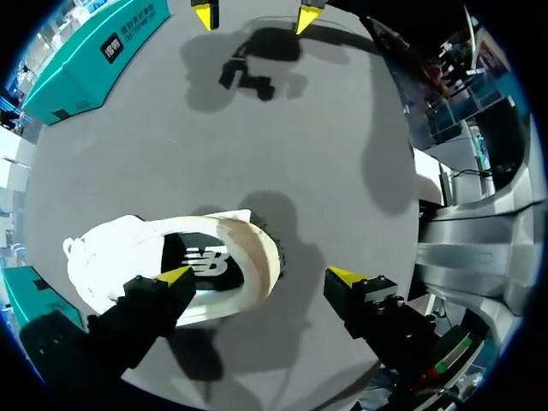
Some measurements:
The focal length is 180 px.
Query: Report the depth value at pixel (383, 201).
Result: 23.7 cm.
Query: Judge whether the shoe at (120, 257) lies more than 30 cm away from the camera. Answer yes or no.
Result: No.
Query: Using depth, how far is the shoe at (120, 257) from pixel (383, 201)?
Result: 39.0 cm.
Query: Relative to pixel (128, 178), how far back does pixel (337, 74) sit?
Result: 6.4 cm.
